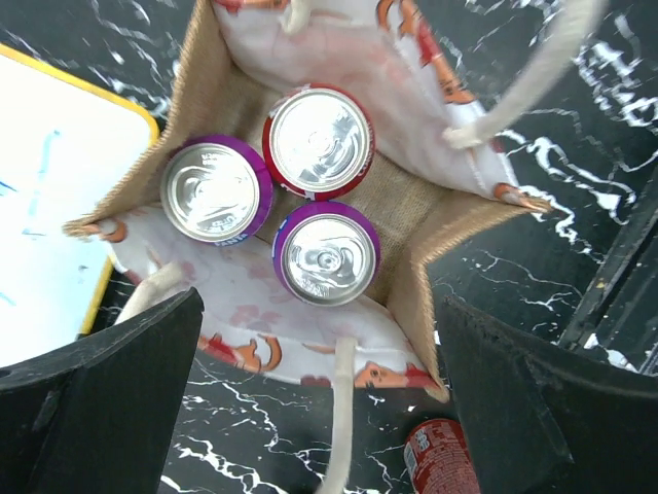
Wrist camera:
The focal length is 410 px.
Query: How far forward until the jaws are level with the canvas bag @ column 362, row 344?
[1] 1.1 in
[2] 1.9 in
[3] 3.4 in
Result: [1]
Query: Which direction and how far sideways to align the fingertips with the red cola can @ column 437, row 458?
[1] right 3.8 in
[2] left 3.8 in
Result: [1]
Query: The purple can @ column 325, row 247: nearer than 4 in to the end effector's fingertips?
[1] Yes
[2] No
Result: [1]
